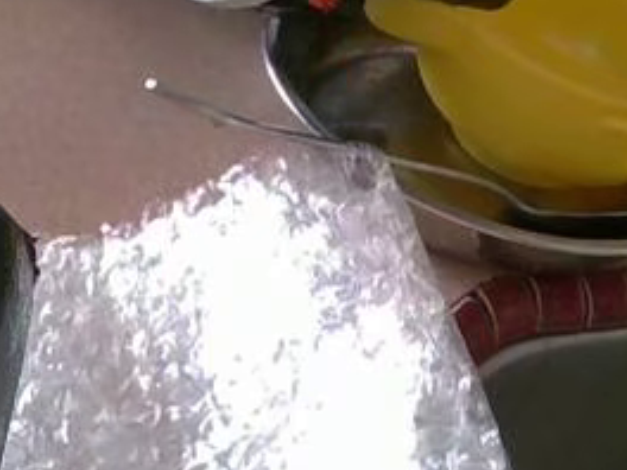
which one is more distant pixel [583, 200] or the thin spoon at pixel [328, 141]
Reply in plain English. Answer: Ranking pixel [583, 200] and the thin spoon at pixel [328, 141] by depth, the farther comes out as pixel [583, 200].
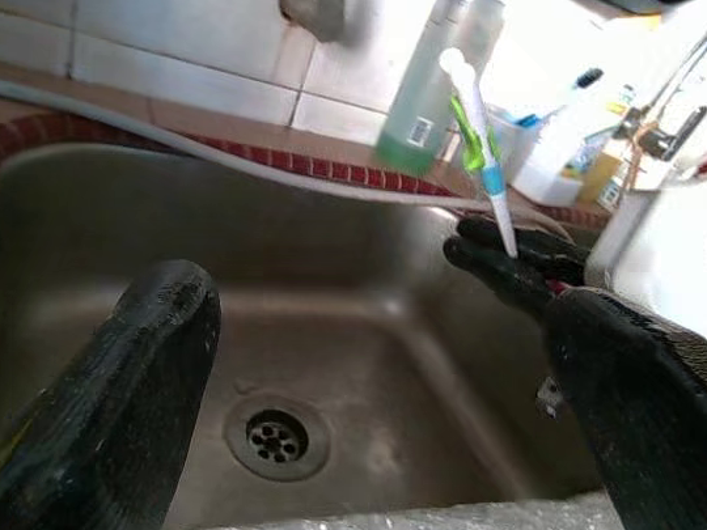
which one is more distant pixel [39, 285] or the drain at pixel [276, 439]
Reply in plain English. Answer: Ranking pixel [39, 285] and the drain at pixel [276, 439] by depth, the farther comes out as the drain at pixel [276, 439].
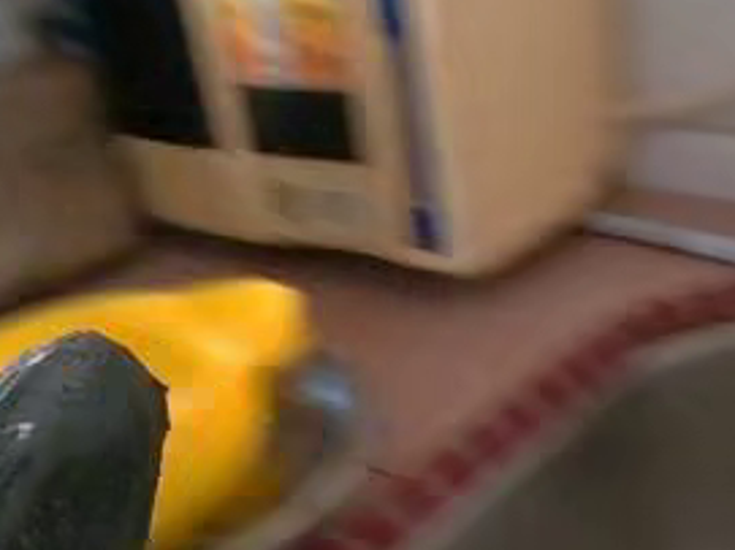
which one is more distant pixel [248, 117] or the bowl at pixel [318, 442]
Reply in plain English. Answer: Ranking pixel [248, 117] and the bowl at pixel [318, 442] by depth, the farther comes out as pixel [248, 117].
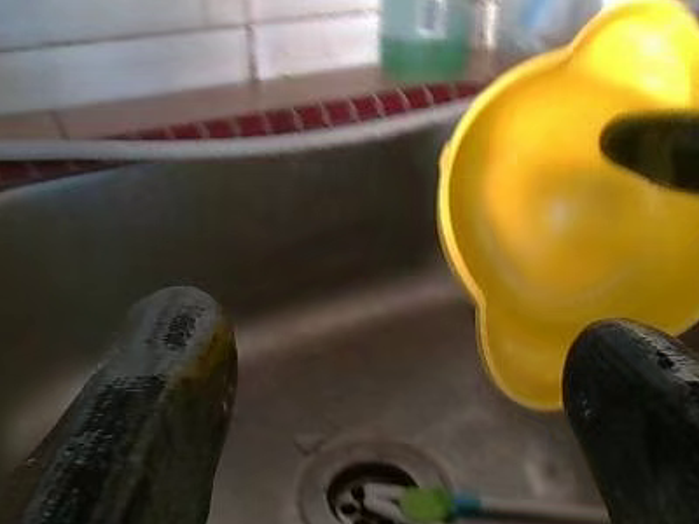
which one is more distant the yellow bowl at pixel [584, 217] or the drain at pixel [346, 505]
Reply in plain English. Answer: Ranking the yellow bowl at pixel [584, 217] and the drain at pixel [346, 505] by depth, the farther comes out as the drain.
